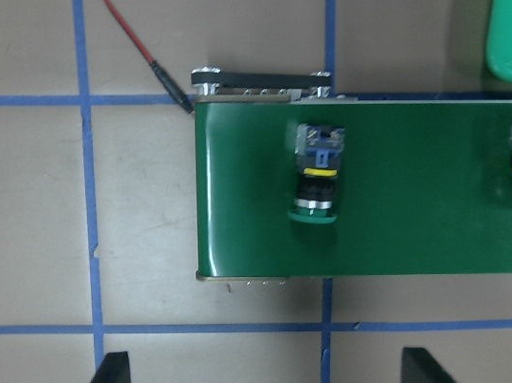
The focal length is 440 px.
Relative to my fingertips, how far to the side is the black connector at pixel (177, 94)? Use cm. Answer: 6.2 cm left
Should the gripper go up or down in the onboard camera view so it's aimed squarely at the black connector at pixel (177, 94)? Answer: up
From the tips of the fingers, how far forward along the approach axis is the black connector at pixel (177, 94)? Use cm. Answer: 27.8 cm
